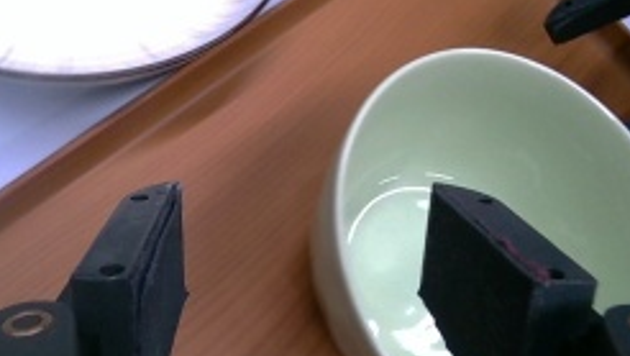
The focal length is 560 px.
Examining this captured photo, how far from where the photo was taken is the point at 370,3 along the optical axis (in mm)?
334

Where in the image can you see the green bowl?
[531, 211]

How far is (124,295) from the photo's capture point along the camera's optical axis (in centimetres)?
7.1

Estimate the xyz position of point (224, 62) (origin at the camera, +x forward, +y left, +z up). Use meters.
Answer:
(0.276, 0.046, 0.057)

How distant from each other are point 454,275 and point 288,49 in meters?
0.224

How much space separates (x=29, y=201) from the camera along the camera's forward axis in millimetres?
206

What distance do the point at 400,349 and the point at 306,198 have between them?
8.3 centimetres

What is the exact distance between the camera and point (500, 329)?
0.276 feet

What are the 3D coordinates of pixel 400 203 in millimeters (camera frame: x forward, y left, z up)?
(275, -40, -13)

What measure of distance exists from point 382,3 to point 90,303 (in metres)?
0.301

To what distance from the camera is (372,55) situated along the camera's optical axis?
0.322m

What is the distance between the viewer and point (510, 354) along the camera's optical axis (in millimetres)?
82

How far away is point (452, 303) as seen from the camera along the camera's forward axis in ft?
0.321

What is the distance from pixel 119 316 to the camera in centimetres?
7.1
